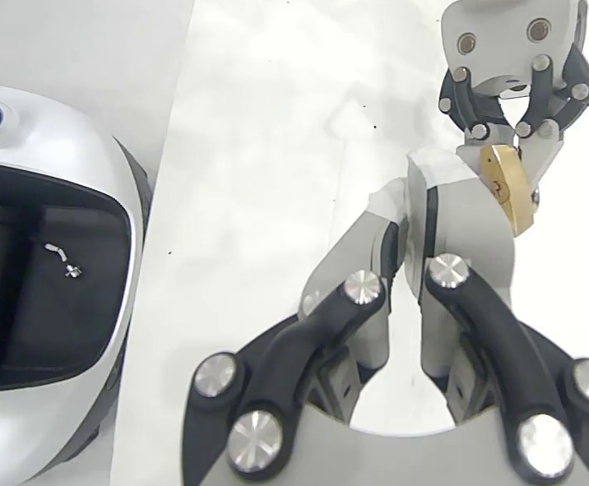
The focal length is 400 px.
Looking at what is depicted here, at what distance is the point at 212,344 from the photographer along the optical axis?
31.5 cm

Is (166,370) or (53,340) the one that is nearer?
(166,370)

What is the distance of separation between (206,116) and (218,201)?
0.08m

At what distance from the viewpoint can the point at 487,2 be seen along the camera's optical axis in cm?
16.9

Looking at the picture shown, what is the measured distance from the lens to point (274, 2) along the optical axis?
0.37 metres

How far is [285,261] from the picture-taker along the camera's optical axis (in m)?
0.32

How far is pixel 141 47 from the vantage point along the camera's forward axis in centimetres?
127.7

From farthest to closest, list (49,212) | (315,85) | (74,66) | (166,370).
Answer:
(74,66) → (49,212) → (315,85) → (166,370)

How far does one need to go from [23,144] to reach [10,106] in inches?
2.64

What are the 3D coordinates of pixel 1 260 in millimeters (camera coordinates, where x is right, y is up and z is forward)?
(-481, -26, 748)

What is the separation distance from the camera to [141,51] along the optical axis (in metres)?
1.27

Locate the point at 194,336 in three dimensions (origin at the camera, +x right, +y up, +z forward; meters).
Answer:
(-0.069, -0.066, 0.316)

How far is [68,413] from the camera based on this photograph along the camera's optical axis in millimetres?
710

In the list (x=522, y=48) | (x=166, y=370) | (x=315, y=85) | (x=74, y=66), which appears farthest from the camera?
(x=74, y=66)

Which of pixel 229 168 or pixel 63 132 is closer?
pixel 229 168

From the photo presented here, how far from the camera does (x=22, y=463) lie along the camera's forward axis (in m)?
0.71

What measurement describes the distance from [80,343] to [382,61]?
675 mm

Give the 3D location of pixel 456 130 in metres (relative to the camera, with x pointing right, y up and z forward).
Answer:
(0.155, 0.106, 0.343)

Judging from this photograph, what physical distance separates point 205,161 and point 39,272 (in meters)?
0.57

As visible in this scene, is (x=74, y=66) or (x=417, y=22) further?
(x=74, y=66)

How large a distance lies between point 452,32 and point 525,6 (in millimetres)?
41

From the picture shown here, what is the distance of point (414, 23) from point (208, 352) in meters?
0.36

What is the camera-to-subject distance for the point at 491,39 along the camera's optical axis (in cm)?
17.5
